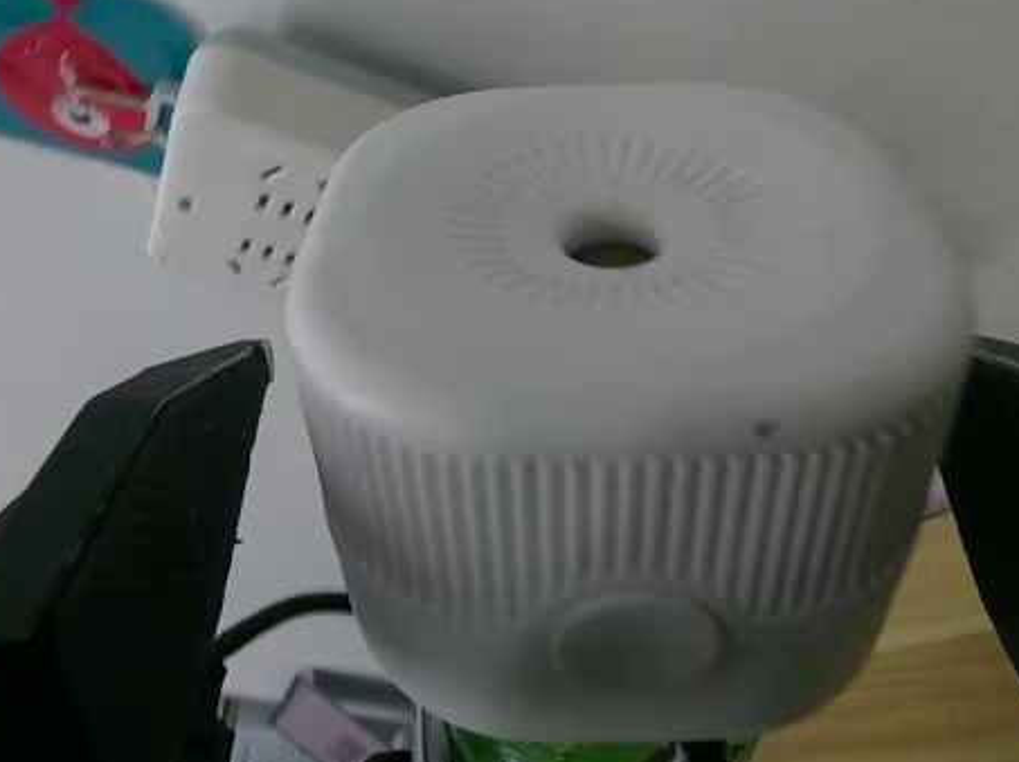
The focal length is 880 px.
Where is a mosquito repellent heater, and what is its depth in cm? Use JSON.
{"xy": [624, 387], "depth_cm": 6.3}
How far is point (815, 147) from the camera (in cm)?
8.4
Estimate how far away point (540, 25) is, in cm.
21.8
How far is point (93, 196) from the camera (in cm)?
28.2
